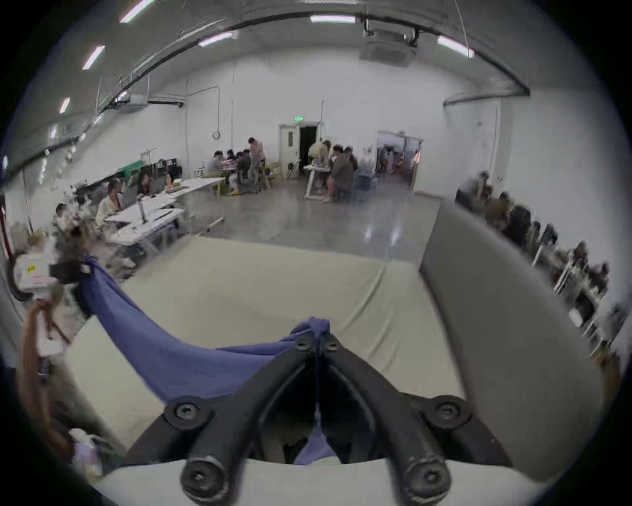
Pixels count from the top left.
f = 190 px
Query: Camera distance of the point at <446, 145>? In m, please. Answer in a sentence.
Result: The point at <446, 145> sits 4.93 m from the camera.
Query: Tell me the distance from the camera to the point at <314, 126>. In m, please. Answer in a sentence.
Result: The distance between the camera and the point at <314, 126> comes out to 5.54 m.
Query: Which has the lower depth value, the point at <430, 292> or the point at <427, 136>? Answer in a sentence.
Result: Between the point at <430, 292> and the point at <427, 136>, the one that comes first in depth is the point at <430, 292>.
Query: Check: the point at <290, 94> nearer than 3.7 m to camera? Yes or no?
Result: No
Query: Could you check if the point at <340, 98> is closer to the camera than 10 m? Yes or no?
Result: Yes
Query: How far off is the point at <429, 154> from whoever took this picture? In m, please. Answer in a sentence.
Result: Seen from the camera, the point at <429, 154> lies at a depth of 5.30 m.
Query: What's the as-the-crow-flies distance from the point at <430, 292> to the point at <427, 136>? In m, please. Answer in a sentence.
Result: The actual distance between the point at <430, 292> and the point at <427, 136> is close to 6.70 m.
